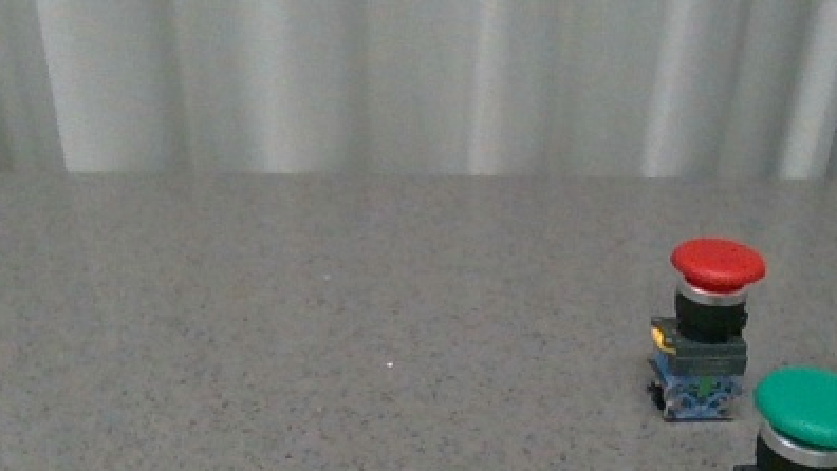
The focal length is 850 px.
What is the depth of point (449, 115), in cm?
65.5
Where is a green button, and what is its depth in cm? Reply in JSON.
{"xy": [814, 406], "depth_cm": 26.0}
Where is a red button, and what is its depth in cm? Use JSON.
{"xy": [719, 267], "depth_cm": 34.6}
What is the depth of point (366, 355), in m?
0.425
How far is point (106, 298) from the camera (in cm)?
48.0
